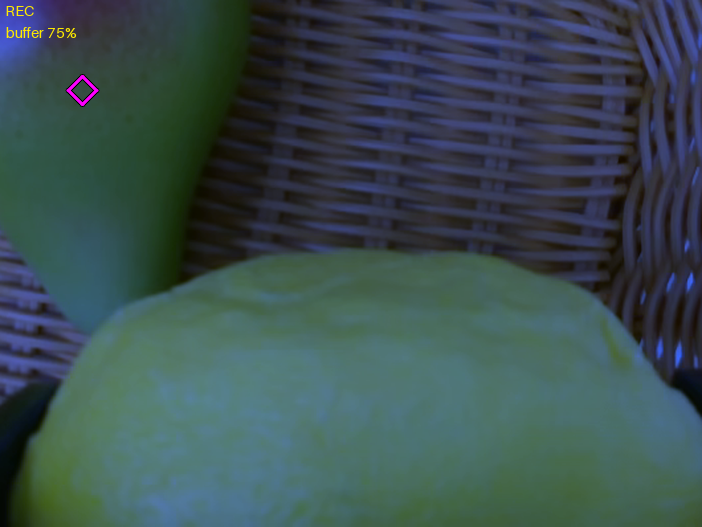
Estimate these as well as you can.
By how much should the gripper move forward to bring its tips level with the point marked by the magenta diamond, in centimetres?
3.6 centimetres.

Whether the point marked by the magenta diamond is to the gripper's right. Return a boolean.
False

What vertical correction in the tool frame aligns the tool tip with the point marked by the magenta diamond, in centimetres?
Up 4.0 centimetres.

